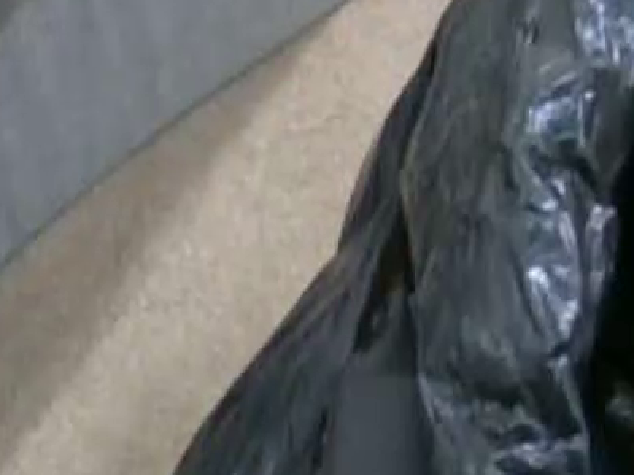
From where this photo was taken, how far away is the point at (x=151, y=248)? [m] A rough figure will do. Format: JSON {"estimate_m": 0.61}
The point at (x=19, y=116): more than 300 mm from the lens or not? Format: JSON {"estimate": true}
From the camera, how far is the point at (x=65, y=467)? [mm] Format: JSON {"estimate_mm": 514}
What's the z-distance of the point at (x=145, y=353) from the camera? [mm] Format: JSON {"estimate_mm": 560}
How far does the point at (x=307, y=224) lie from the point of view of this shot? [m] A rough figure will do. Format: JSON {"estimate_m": 0.62}
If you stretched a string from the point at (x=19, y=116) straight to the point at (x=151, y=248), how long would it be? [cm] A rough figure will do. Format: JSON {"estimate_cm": 12}
